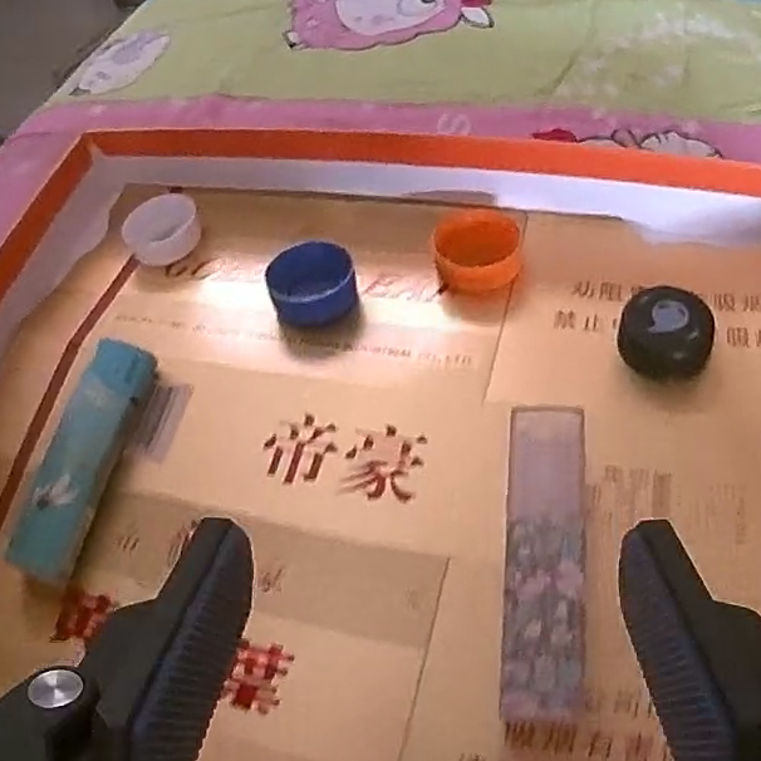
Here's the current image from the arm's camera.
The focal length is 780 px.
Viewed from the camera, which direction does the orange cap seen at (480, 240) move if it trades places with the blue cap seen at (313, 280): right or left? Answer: left
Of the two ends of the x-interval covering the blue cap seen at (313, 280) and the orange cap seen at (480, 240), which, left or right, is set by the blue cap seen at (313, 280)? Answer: left
